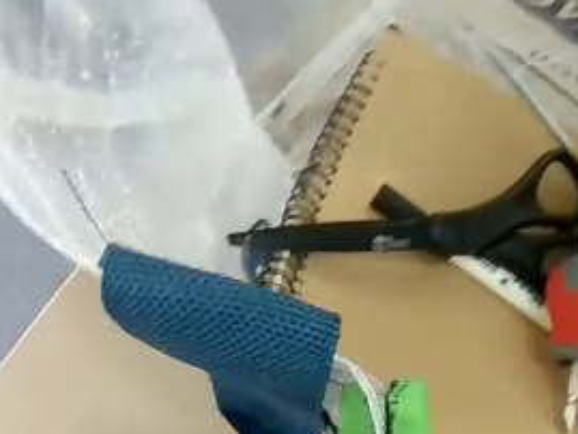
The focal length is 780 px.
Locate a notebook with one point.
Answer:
[432, 145]

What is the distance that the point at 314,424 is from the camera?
0.135 m

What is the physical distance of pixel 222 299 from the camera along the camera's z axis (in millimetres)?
121

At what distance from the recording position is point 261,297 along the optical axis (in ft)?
0.393

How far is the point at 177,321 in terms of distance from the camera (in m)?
0.124

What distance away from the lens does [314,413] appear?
0.133 meters

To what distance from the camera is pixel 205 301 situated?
0.398ft

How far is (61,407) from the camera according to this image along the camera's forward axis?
38.1cm

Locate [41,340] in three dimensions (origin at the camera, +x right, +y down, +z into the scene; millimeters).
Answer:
(-130, 63, 390)

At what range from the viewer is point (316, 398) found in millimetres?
129
